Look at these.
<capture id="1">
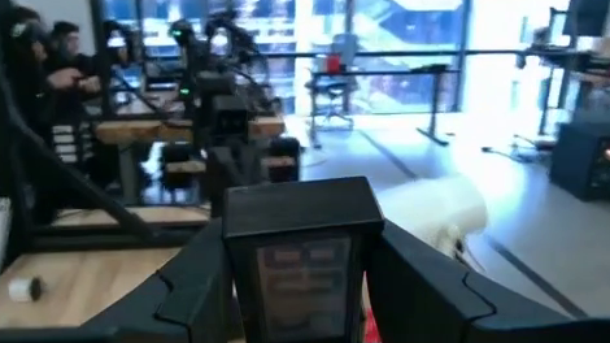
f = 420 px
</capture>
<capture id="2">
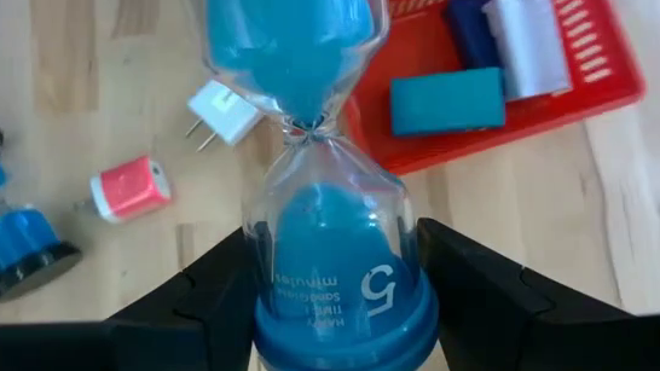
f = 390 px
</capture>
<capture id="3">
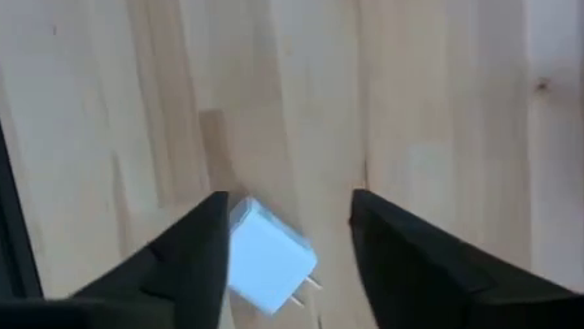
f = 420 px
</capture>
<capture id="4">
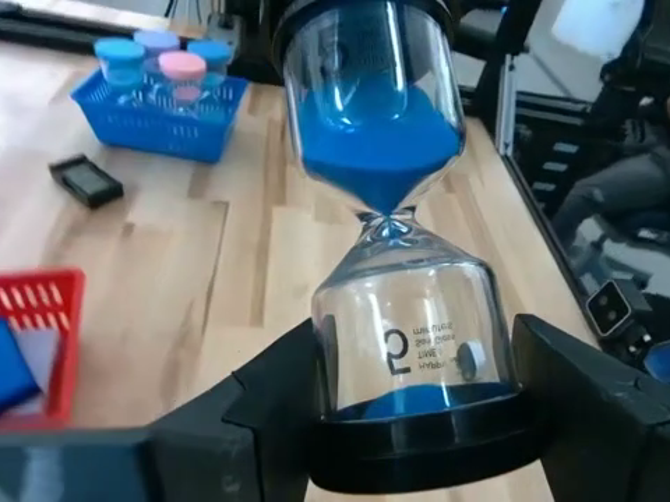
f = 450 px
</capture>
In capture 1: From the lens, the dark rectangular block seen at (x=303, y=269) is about 0.10m away.
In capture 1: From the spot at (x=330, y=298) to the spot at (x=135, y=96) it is 2.08m.
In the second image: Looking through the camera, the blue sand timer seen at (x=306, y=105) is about 0.07m away.
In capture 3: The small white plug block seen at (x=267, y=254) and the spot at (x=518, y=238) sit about 0.15m from each other.
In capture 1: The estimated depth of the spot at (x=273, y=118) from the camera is 1.73m.
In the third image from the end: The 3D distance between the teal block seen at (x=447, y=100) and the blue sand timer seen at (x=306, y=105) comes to 0.18m.
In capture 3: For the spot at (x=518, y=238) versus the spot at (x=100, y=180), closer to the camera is the spot at (x=100, y=180).
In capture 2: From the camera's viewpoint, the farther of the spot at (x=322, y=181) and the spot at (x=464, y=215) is the spot at (x=464, y=215).
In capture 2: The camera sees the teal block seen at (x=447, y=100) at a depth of 0.23m.
